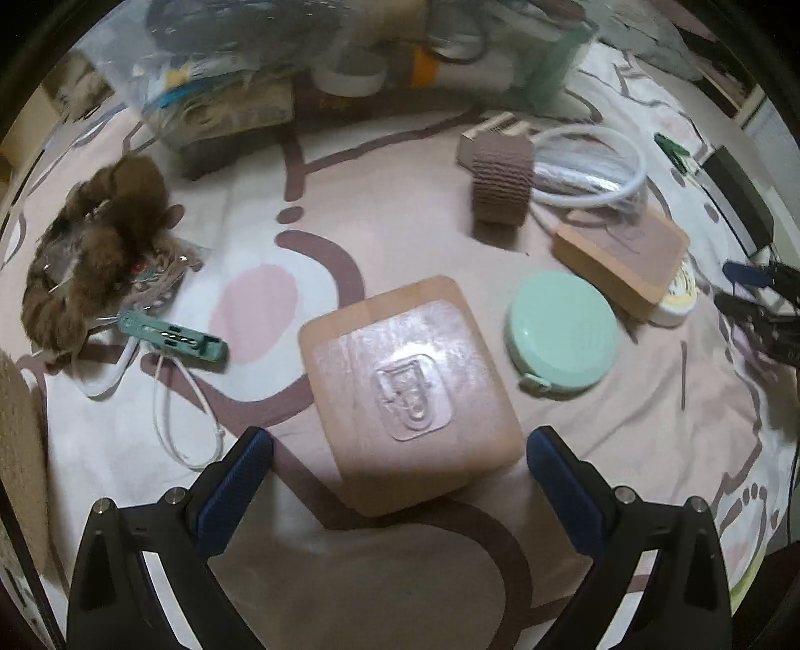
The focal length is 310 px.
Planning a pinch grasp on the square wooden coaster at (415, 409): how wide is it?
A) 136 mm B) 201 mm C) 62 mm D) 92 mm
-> C
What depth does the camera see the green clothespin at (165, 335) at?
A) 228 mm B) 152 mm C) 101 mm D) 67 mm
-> C
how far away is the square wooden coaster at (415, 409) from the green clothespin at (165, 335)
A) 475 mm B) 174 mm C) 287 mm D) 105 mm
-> D
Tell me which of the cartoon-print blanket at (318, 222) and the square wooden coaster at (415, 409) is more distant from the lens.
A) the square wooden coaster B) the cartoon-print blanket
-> B
